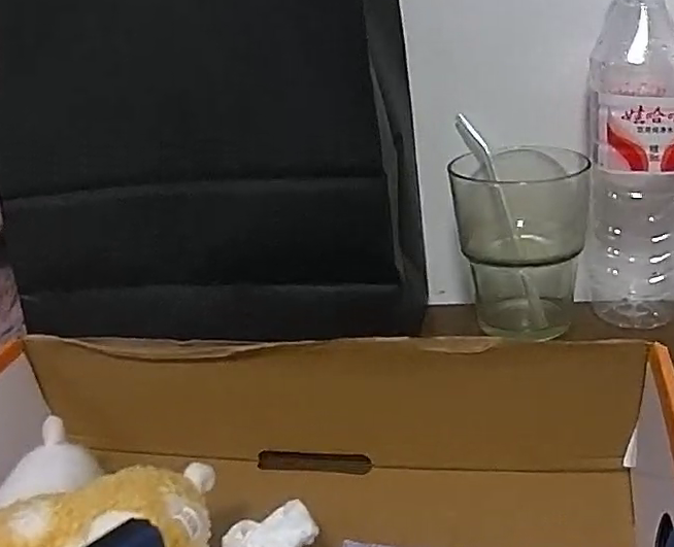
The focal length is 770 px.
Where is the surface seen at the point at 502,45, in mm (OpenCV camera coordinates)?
(102, -146, 464)

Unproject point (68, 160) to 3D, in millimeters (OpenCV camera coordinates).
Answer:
(-162, -70, 439)

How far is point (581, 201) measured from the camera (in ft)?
1.406

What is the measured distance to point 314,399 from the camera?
358 millimetres

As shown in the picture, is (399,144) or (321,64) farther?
(399,144)

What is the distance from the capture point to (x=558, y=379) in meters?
0.321

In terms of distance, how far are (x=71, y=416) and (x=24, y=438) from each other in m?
0.032

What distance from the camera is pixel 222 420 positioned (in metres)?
0.379

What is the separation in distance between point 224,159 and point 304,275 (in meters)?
0.079

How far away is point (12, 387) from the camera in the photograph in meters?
0.382

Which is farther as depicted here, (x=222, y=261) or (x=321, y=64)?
(x=222, y=261)

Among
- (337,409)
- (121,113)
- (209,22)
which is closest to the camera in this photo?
(337,409)

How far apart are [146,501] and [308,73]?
0.225 metres

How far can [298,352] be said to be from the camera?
13.77 inches

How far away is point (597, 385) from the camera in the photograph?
318 mm

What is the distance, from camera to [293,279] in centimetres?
43.1

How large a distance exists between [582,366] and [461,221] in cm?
15.9

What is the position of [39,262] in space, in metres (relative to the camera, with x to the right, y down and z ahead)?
(-0.191, -0.010, 0.466)

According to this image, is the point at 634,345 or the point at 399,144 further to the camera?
the point at 399,144

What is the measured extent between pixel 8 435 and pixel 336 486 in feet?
0.580

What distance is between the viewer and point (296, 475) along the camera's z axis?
368 millimetres

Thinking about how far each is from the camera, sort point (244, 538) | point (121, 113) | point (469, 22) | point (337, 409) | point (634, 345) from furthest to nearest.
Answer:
point (469, 22), point (121, 113), point (337, 409), point (634, 345), point (244, 538)

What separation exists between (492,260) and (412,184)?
0.219 ft
